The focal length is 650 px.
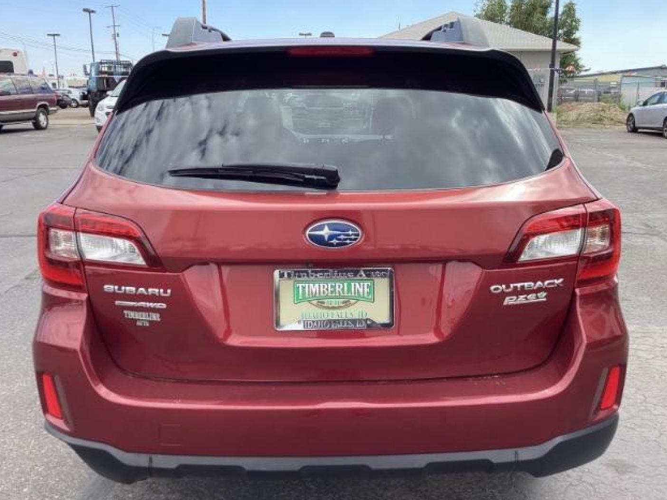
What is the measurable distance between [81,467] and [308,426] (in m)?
1.52

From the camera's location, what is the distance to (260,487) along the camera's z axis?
2847 millimetres

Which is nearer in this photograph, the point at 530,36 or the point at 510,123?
the point at 510,123

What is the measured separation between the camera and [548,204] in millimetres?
2108

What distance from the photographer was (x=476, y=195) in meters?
2.08

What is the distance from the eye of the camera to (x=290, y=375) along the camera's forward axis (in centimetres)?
208

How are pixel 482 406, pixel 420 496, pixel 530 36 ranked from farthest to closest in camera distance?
pixel 530 36 → pixel 420 496 → pixel 482 406

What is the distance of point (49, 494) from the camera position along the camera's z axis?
9.21 feet

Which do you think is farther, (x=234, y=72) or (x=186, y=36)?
(x=186, y=36)

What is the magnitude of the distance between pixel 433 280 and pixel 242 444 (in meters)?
0.78

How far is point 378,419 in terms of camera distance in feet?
6.65

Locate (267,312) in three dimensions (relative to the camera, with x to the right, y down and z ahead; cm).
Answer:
(-21, 20, 204)

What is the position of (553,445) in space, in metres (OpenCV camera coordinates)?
(0.71, 0.64, 2.12)

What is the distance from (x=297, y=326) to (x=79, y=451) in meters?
0.86

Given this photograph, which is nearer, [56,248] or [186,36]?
[56,248]

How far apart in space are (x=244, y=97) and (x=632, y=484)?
2.32m

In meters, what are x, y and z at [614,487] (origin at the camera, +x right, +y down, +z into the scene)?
(1.22, 1.03, 2.83)

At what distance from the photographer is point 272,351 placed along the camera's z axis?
205 centimetres

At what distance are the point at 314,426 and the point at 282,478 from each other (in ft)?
0.72

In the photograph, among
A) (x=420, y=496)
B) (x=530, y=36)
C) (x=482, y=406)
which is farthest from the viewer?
(x=530, y=36)

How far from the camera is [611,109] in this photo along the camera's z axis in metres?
33.3

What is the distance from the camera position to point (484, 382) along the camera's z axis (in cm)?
210

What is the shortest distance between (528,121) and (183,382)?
1.52m
